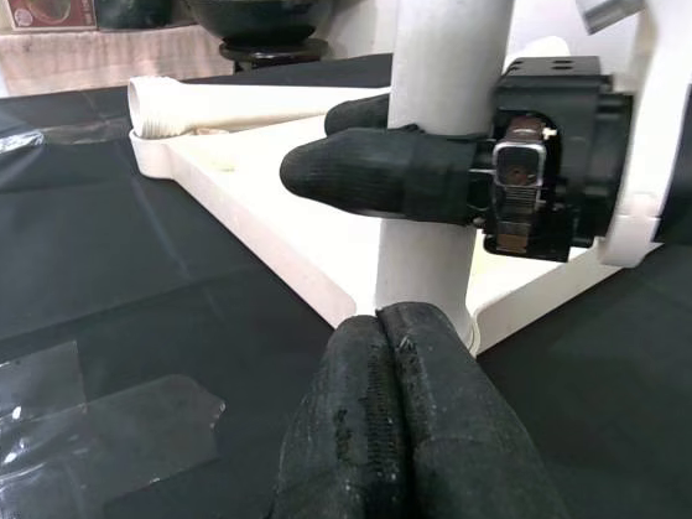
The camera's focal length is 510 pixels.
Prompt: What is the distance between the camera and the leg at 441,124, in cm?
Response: 14.5 centimetres

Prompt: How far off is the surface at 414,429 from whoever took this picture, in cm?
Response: 6.3 centimetres

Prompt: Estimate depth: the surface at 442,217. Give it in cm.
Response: 14.4 centimetres

